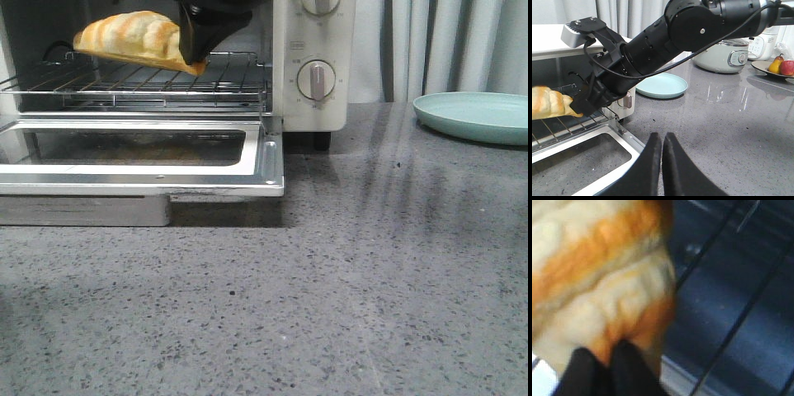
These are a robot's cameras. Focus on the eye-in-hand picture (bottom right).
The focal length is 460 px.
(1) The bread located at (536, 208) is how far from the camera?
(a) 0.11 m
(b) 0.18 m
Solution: (a) 0.11 m
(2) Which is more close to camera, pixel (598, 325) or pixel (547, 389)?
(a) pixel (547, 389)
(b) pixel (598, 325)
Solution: (b) pixel (598, 325)
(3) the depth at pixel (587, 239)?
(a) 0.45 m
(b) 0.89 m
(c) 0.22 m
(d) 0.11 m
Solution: (d) 0.11 m
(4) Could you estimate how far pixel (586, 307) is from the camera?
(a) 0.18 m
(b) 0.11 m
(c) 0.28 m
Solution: (b) 0.11 m
